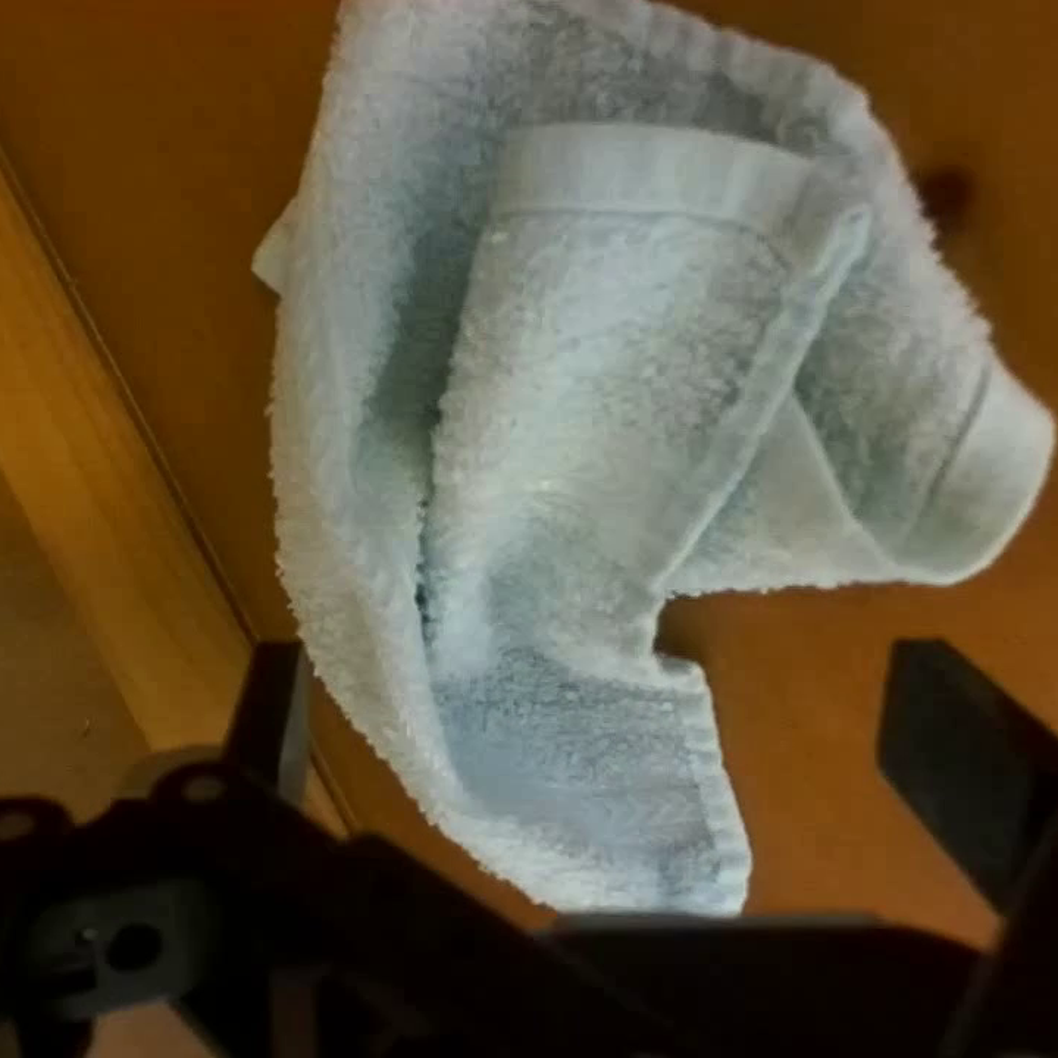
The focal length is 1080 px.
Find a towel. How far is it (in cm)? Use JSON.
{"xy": [612, 397], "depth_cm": 18.7}
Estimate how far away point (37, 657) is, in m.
0.265
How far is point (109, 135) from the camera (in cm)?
26.6
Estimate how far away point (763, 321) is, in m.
0.172
